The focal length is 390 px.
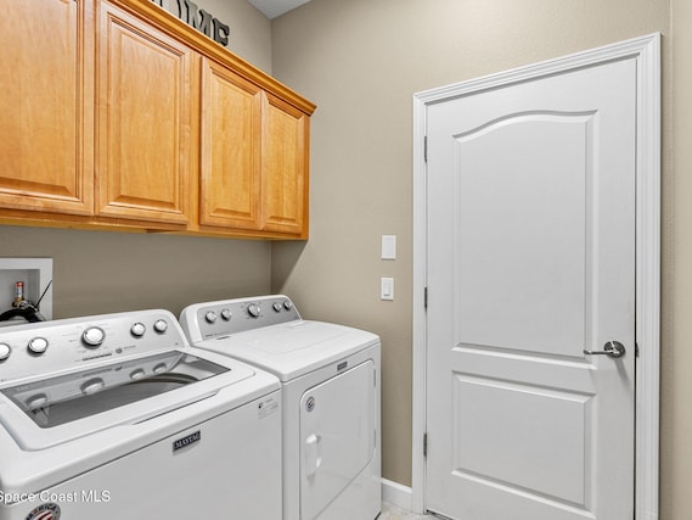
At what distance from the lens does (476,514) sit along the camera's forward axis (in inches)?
73.1

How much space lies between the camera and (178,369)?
1346 millimetres

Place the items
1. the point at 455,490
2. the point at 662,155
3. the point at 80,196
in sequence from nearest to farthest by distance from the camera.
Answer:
the point at 80,196, the point at 662,155, the point at 455,490

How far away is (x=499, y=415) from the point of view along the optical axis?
179 cm

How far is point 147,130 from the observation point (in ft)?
4.69

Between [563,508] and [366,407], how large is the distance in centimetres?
92

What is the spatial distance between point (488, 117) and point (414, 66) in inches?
19.6

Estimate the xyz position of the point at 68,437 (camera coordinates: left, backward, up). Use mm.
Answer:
(619, -842, -396)

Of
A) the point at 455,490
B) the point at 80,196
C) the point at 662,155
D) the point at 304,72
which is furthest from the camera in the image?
the point at 304,72

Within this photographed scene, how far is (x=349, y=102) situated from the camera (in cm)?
218

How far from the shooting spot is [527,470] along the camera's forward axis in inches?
68.1

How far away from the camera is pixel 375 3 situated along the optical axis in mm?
2109

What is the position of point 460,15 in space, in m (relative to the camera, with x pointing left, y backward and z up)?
(-0.55, -1.88, 1.18)

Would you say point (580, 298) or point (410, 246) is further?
point (410, 246)

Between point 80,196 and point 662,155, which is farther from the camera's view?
point 662,155

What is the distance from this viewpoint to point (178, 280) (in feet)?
6.41

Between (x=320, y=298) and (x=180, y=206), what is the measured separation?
1.01 metres

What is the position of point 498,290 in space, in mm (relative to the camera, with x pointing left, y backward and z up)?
(-694, -1789, -139)

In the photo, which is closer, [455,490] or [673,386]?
[673,386]

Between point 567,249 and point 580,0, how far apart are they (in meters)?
1.03

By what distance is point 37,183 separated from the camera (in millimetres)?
1137

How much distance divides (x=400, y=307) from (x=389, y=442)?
731mm

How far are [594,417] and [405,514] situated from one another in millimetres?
1031
